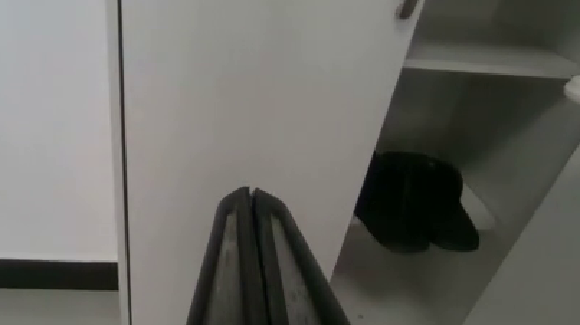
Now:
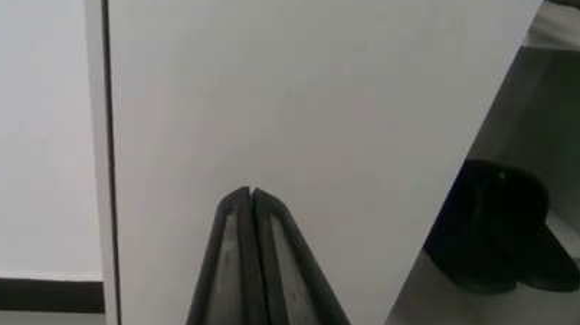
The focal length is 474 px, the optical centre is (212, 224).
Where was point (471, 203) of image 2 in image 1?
[402, 187]
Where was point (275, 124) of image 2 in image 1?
[244, 131]
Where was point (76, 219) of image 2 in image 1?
[89, 208]
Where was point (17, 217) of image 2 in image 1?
[40, 207]
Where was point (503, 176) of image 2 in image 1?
[428, 165]
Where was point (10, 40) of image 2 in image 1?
[38, 64]
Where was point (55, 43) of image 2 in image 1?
[74, 66]
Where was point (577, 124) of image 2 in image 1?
[486, 124]
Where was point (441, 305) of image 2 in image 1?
[392, 273]
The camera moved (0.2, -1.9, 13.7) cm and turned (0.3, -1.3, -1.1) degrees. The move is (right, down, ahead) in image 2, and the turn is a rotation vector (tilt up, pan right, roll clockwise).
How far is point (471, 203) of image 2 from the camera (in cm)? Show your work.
Same point in image 1: (402, 187)
Lens distortion: small
Without the rotation = (402, 187) rotated by (-0.3, 1.3, 1.1) degrees = (415, 193)
Disparity in x = 415 - 471 = -56 px
Pixels from centre = 415 - 212 = 203 px
Depth = (focal length · move right - pixels from centre · move ahead) / disparity = (474 · 0.2 - 203 · 13.7) / (-56) = (94.8 - 2781.1) / (-56) = -2686.3 / (-56) = 48.0 cm
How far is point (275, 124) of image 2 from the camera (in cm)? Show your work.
Same point in image 1: (244, 131)
Lens distortion: small
Without the rotation = (244, 131) rotated by (-0.3, 1.3, 1.1) degrees = (257, 134)
Disparity in x = 257 - 275 = -18 px
Pixels from centre = 257 - 212 = 45 px
Depth = (focal length · move right - pixels from centre · move ahead) / disparity = (474 · 0.2 - 45 · 13.7) / (-18) = (94.8 - 616.5) / (-18) = -521.7 / (-18) = 29.0 cm
